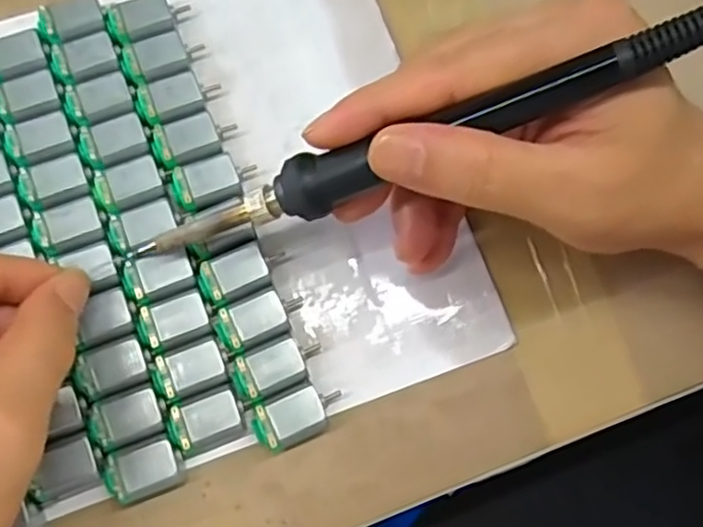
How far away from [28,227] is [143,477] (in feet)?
0.348

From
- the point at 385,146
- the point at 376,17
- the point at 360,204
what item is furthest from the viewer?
the point at 376,17

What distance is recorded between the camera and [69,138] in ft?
0.896

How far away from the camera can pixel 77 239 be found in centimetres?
26.3

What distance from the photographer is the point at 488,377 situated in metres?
0.271

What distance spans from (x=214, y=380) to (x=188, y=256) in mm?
49

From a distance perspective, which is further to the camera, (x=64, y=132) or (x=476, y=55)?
(x=64, y=132)

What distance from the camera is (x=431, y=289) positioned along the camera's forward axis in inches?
10.88

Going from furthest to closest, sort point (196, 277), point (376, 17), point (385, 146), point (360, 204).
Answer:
point (376, 17)
point (196, 277)
point (360, 204)
point (385, 146)

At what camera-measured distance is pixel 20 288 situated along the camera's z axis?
0.763 ft

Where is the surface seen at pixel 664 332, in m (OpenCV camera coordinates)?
(0.128, 0.028, 0.278)

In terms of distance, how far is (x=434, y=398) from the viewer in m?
0.270

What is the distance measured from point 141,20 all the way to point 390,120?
5.22 inches

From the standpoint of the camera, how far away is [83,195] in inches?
10.54

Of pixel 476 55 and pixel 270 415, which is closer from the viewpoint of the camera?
pixel 476 55

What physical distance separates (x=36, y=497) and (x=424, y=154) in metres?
0.183

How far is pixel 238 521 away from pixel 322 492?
3.3cm

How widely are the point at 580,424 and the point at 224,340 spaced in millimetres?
143

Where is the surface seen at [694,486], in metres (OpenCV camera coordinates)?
(0.222, 0.145, 0.440)

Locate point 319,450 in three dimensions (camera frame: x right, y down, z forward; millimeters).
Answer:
(-12, 72, 263)

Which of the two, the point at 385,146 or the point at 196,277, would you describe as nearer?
the point at 385,146

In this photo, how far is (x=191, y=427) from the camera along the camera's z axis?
0.251 m

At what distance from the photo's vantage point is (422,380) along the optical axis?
0.269 metres
